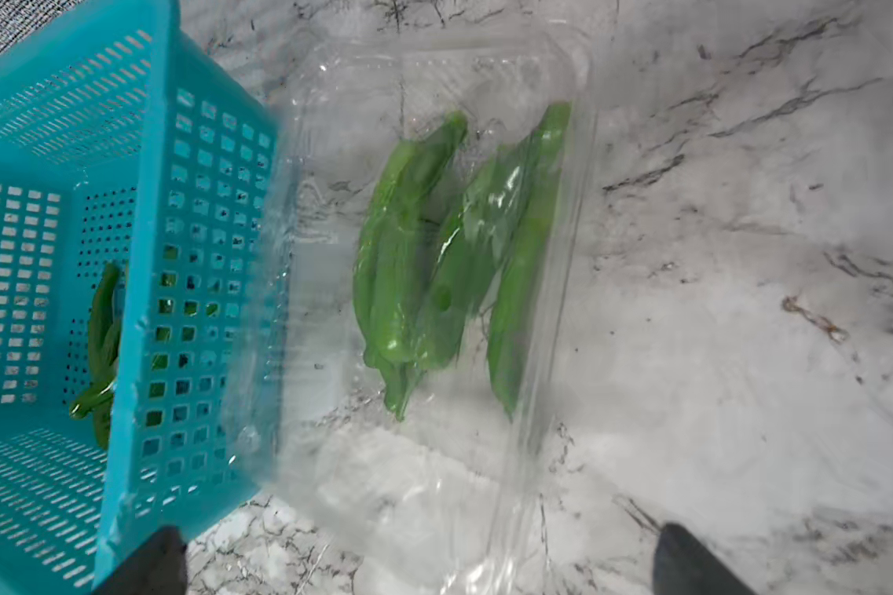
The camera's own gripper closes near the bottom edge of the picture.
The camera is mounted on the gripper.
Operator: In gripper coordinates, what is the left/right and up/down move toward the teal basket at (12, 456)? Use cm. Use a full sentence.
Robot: Move the gripper 28.0 cm to the left and 18.5 cm down.
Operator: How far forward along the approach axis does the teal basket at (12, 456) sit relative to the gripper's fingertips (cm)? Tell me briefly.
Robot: Looks like 20.2 cm.
